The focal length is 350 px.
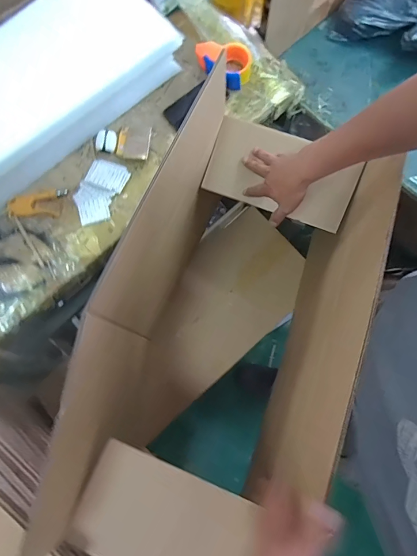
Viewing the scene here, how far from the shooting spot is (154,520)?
20.05 inches

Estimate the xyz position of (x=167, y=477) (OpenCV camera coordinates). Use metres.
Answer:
(-0.062, 0.304, 0.532)

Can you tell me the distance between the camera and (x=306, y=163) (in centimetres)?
51.1

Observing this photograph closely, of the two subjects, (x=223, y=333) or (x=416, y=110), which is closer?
(x=416, y=110)

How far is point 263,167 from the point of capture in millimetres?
668

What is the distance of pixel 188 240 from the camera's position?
0.73 metres

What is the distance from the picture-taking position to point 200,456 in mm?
1364

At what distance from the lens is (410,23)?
3.164 feet

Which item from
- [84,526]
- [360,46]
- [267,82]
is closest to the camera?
[84,526]

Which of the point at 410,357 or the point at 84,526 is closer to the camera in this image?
the point at 410,357

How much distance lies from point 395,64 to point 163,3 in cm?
67.5

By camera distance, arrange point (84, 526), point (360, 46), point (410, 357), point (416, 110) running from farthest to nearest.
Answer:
point (360, 46), point (84, 526), point (416, 110), point (410, 357)

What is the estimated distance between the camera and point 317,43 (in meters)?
1.03

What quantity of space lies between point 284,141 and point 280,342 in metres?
1.02

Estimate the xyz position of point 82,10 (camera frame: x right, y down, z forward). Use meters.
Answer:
(-0.283, -0.601, 0.783)

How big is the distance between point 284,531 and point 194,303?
0.58 meters

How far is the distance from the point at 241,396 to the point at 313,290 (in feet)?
2.62

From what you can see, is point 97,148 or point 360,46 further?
point 360,46

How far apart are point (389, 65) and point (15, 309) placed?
1.19 meters

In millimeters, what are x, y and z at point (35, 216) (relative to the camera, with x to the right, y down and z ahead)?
(-408, -145, 828)

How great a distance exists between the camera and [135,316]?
687 millimetres

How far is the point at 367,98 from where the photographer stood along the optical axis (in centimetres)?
99.2

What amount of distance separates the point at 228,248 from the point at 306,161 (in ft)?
1.78
